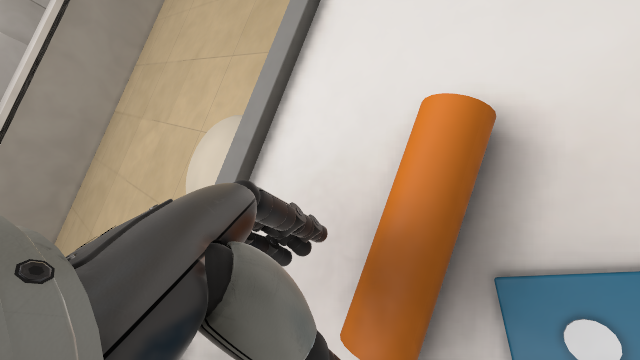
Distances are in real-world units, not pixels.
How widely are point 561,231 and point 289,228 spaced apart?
0.554 feet

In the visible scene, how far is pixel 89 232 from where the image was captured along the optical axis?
274.9cm

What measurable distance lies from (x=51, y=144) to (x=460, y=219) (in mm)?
4126

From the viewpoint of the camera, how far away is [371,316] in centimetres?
18.1

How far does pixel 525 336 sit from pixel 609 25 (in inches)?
8.36

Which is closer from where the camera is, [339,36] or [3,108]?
[339,36]

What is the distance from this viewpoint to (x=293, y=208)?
147 millimetres

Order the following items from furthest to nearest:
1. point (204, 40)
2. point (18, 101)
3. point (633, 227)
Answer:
point (18, 101) → point (204, 40) → point (633, 227)

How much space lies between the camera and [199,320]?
2.47 inches

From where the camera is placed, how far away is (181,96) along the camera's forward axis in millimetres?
2437

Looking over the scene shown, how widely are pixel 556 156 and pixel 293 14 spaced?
1.123 feet

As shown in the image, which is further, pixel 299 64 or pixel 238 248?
pixel 299 64

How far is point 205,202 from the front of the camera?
86 mm

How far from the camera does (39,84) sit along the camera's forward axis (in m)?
2.900

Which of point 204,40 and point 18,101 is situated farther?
point 18,101

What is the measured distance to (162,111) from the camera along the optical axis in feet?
8.462

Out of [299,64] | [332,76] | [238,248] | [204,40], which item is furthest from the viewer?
[204,40]

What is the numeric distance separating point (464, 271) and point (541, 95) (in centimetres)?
13.8

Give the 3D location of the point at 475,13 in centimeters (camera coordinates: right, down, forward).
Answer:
(13.8, -14.7, 25.6)

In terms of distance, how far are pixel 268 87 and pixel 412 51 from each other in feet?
0.589

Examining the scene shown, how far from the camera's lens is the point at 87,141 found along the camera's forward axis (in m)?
3.282

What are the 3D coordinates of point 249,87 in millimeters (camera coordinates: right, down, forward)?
(-455, -597, 1868)

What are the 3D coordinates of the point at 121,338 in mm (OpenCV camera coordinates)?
(-33, 26, 47)
